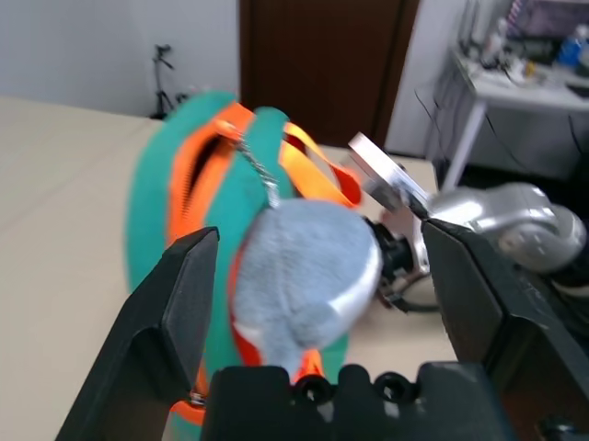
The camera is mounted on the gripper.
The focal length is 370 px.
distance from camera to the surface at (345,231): 184 mm
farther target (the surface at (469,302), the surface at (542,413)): The surface at (469,302)
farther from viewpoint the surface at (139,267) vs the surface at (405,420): The surface at (139,267)
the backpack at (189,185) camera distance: 192 mm
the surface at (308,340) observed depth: 160 mm
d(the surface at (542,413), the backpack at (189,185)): 170 mm
